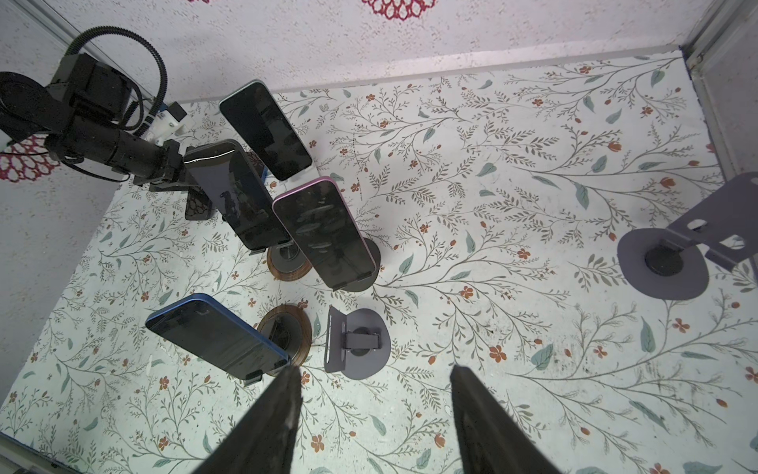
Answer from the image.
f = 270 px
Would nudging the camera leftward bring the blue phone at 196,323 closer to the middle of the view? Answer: Yes
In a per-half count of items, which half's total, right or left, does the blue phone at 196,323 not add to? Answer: Right
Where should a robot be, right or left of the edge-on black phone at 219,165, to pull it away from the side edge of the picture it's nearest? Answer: Right
